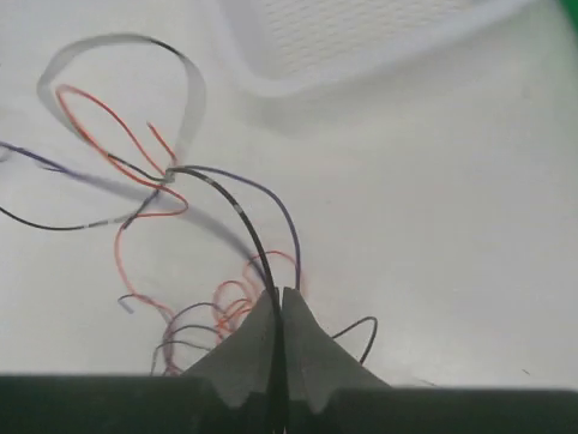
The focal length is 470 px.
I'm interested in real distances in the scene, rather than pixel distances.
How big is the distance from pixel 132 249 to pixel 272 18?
0.27m

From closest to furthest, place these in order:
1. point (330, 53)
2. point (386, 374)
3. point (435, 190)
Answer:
point (386, 374)
point (435, 190)
point (330, 53)

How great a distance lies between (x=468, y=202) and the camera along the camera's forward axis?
0.42 meters

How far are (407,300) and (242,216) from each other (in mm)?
166

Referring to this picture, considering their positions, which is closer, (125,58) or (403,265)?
(403,265)

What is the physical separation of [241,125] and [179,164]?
0.237 feet

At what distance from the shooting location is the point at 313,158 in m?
0.45

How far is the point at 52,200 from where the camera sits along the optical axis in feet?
1.51

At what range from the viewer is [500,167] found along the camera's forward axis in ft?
1.41

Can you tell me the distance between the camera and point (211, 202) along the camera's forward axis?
0.45 m

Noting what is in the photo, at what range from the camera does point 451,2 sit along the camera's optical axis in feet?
1.54

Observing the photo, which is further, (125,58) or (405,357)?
(125,58)

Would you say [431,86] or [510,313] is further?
[431,86]

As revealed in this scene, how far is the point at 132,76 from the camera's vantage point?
0.49 metres

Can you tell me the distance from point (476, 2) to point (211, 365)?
1.556 feet

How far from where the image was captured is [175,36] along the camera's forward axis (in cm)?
49.5

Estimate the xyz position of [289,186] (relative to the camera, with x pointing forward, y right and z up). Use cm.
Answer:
(44.4, 0.1, 2.9)

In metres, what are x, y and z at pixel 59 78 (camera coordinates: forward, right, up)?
(0.494, -0.241, 0.145)

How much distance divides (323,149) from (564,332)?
0.26 metres

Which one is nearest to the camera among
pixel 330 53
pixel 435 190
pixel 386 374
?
pixel 386 374

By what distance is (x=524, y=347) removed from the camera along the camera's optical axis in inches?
15.28

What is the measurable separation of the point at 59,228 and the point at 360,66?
319 mm

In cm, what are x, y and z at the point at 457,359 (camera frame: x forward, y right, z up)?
(39.1, 14.3, -12.0)
